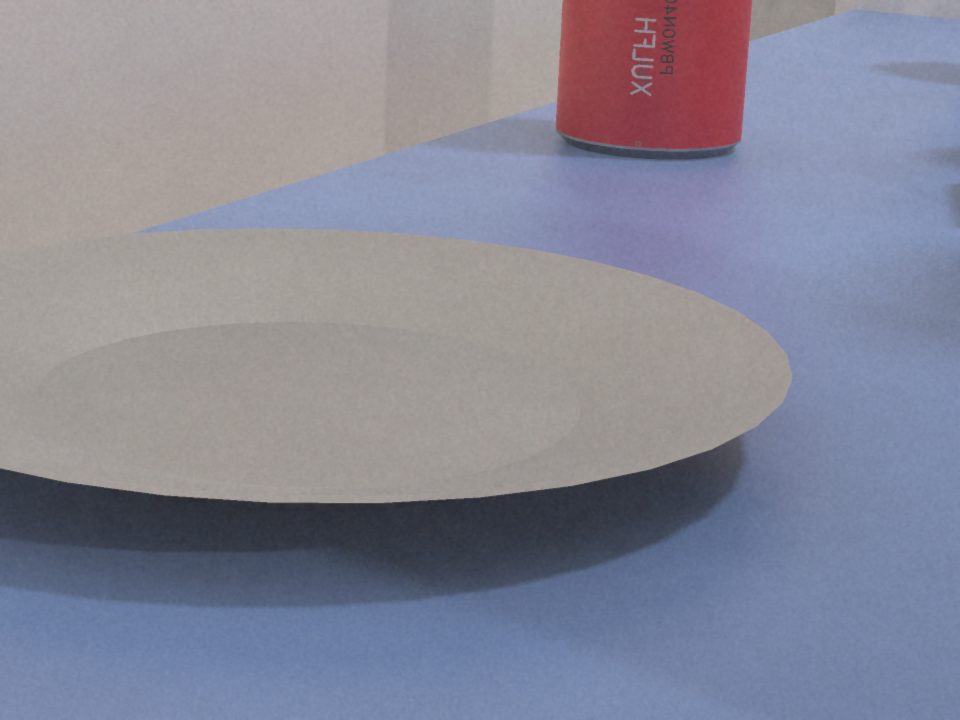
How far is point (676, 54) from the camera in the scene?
2.571 ft

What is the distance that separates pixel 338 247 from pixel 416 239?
0.022 m

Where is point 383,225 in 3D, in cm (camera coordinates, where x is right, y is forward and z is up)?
(-3.1, 66.8, 4.3)

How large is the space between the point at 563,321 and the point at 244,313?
0.272 ft

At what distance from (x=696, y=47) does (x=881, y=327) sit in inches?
9.44

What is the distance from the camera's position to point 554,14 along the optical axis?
110.8 cm

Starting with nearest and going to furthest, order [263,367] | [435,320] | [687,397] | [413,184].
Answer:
1. [687,397]
2. [263,367]
3. [435,320]
4. [413,184]

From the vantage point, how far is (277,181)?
2.880ft

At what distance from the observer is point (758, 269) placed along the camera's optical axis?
24.91 inches

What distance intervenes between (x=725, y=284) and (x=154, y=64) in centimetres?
27.4

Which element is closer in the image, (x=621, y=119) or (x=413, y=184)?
(x=413, y=184)

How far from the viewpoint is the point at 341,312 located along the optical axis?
542mm

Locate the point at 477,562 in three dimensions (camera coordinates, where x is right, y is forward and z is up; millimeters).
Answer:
(0, 395, -38)

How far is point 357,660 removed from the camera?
350 mm

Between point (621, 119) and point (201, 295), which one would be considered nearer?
point (201, 295)

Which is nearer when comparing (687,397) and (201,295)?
(687,397)

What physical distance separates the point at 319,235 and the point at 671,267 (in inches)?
4.61

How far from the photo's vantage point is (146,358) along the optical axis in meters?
0.500

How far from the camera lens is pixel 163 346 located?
1.675ft

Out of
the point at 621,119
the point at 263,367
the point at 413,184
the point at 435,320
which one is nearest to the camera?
the point at 263,367

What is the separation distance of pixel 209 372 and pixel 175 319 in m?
0.042

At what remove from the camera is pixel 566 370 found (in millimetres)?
502

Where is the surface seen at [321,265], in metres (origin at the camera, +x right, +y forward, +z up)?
(-0.043, 0.560, 0.025)
